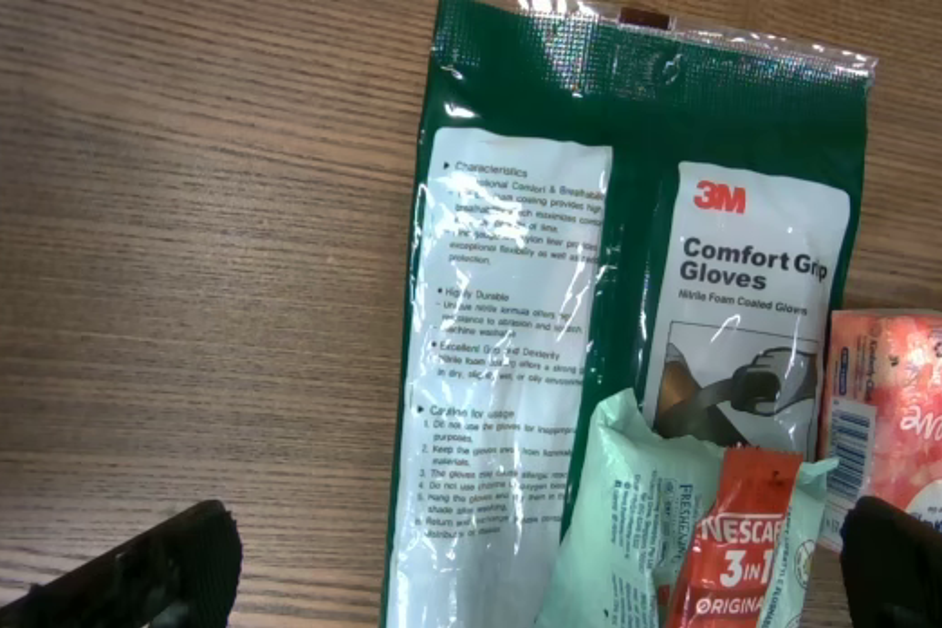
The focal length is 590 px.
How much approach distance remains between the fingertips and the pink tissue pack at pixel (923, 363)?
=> Approximately 0.073 meters.
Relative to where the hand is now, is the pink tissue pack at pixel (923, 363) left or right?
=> Going by the photo, right.
